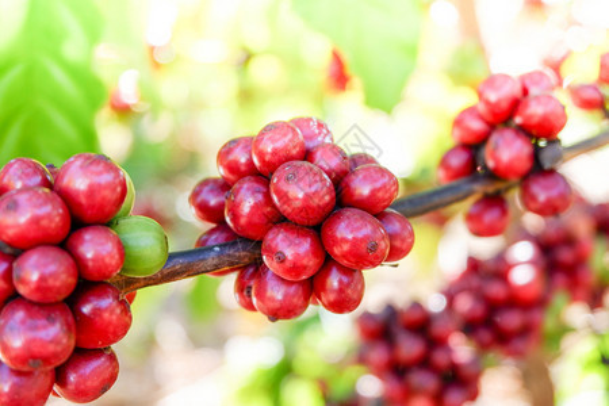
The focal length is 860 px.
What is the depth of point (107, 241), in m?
0.169
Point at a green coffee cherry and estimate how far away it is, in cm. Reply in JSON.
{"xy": [141, 245], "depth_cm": 17.7}
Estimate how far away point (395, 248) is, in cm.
19.3
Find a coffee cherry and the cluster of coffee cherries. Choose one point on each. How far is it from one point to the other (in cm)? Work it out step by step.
Coffee cherry: pixel (91, 187), depth ≈ 17.0 cm
Cluster of coffee cherries: pixel (301, 218), depth ≈ 18.6 cm
Offset in the image plane ≈ 4.2 cm
Depth offset = 18.6 - 17.0 = 1.6 cm
Straight-line distance = sqrt(offset in the image plane^2 + depth offset^2) = sqrt(4.2^2 + 1.6^2) = 4.5 cm
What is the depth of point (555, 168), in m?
0.235
